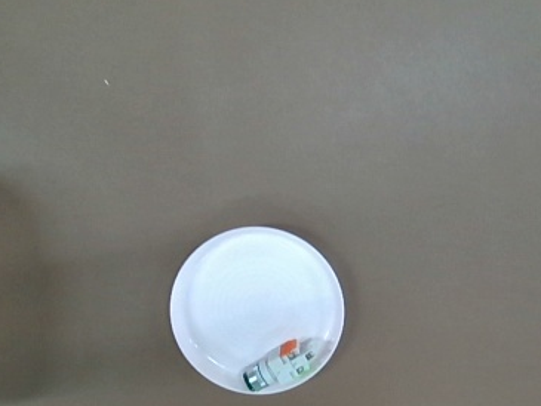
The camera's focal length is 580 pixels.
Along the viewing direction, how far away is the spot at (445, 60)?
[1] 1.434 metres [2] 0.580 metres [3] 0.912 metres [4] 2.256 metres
2
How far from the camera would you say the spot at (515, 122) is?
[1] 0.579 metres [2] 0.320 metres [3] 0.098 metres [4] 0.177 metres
1
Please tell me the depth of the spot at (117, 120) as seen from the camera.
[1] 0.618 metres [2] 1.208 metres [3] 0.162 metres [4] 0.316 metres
1
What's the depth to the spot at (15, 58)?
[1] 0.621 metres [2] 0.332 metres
1
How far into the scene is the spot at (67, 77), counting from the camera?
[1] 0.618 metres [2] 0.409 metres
1
